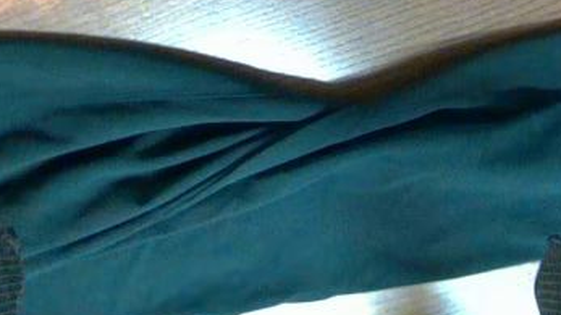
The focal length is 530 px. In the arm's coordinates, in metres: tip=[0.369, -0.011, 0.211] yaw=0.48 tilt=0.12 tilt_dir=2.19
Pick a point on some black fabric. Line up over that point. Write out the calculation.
Black fabric: at (210, 196)
Going straight down, the gripper lands at: (288, 24)
Gap right in the image ≈ -0.048 m
Gap up in the image ≈ -0.109 m
Image right, in the arm's axes = (cos(yaw), sin(yaw)) = (cos(0.48), sin(0.48)) = (0.887, 0.462)
Image up, in the arm's axes = (-sin(yaw), cos(yaw)) = (-0.462, 0.887)
Move = gap right × image right + gap up × image up = -0.048 × (0.887, 0.462) + (-0.109) × (-0.462, 0.887) = (0.008, -0.119) m
New position = tip + move = (0.369, -0.011) + (0.008, -0.119) = (0.377, -0.130) m
Distance to move = √(0.008² + (-0.119)²) = 0.119 m
Lined up to begin with (within 0.02 m)? 0.119 ≥ 0.02, so no
